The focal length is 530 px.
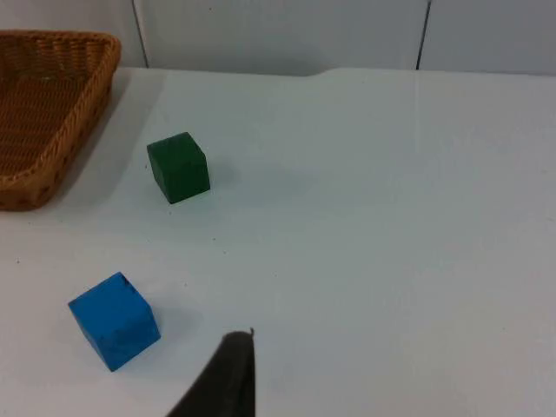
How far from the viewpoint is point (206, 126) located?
674 mm

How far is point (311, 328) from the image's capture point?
46.6 cm

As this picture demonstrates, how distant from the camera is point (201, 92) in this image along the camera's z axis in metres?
0.727

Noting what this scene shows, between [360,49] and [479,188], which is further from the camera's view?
[360,49]

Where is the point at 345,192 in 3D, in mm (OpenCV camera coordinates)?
(76, -35, 585)

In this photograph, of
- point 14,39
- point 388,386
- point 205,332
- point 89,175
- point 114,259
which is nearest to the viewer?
point 388,386

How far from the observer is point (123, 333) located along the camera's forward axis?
42.3cm

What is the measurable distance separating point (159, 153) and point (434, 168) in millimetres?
309

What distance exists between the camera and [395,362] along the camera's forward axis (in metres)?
0.443

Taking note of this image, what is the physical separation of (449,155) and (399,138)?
6.4 cm

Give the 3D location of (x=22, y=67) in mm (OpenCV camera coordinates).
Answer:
(-349, -214, 732)

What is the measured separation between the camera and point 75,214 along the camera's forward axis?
1.877ft

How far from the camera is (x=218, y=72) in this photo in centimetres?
79.6

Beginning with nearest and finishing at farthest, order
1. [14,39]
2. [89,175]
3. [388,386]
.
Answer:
[388,386]
[89,175]
[14,39]

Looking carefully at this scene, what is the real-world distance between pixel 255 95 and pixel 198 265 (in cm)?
29.9

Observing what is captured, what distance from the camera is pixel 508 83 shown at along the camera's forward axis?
723 millimetres

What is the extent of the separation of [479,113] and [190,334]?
0.462 meters

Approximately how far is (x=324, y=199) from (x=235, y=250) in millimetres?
118

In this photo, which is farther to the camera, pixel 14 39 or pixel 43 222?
pixel 14 39

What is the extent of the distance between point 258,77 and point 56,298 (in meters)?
0.414

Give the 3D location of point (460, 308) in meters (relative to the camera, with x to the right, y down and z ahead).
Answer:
(0.165, 0.077, 0.478)

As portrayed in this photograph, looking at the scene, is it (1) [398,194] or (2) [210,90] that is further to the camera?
(2) [210,90]

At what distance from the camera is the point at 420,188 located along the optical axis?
23.10 inches
